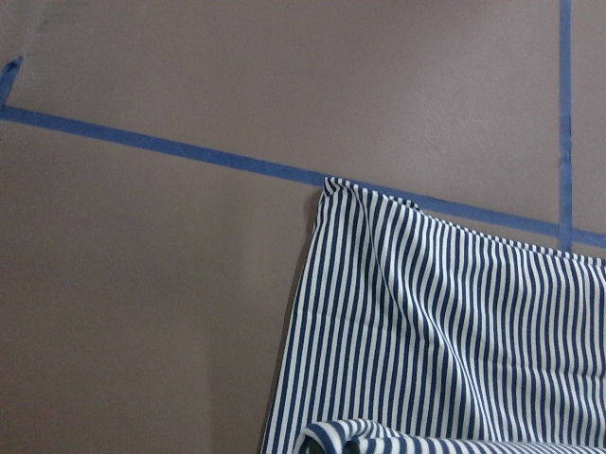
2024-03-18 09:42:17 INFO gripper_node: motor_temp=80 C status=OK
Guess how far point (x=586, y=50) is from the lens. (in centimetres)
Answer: 35.7
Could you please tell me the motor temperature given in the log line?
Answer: The motor temperature given in the log line is 80 C.
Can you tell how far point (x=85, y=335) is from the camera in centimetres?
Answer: 26.4
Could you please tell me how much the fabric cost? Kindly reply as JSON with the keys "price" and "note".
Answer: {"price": null, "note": "The price cannot be told from the photo."}
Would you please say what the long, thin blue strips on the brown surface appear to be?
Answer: They appear to be strips of blue tape.
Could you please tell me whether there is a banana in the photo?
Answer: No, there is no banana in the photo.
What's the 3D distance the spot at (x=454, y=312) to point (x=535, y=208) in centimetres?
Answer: 10.2
